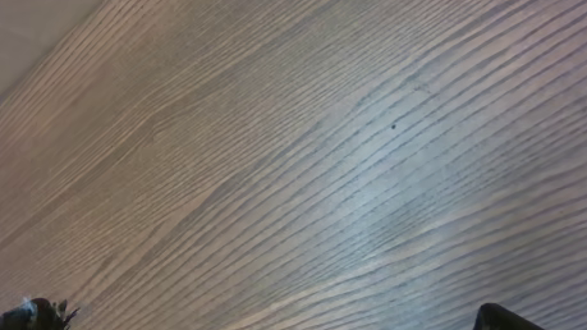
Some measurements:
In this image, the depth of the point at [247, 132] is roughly 38.5 cm.
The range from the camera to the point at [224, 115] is 39.5 cm.
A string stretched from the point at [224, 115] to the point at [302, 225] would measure 12.8 cm.
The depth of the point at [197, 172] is 40.1 cm.
